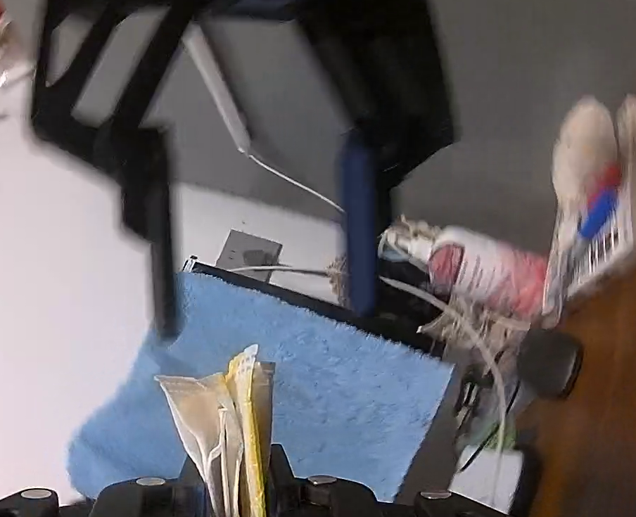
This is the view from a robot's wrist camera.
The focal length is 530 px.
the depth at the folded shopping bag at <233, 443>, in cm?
11.8 cm.

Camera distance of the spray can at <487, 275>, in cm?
55.0 cm.

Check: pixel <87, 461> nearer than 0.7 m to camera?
Yes.

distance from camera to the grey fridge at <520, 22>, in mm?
369 mm.

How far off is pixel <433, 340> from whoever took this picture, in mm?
641 mm.

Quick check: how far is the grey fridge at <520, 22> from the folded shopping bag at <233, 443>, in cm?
39.2 cm.

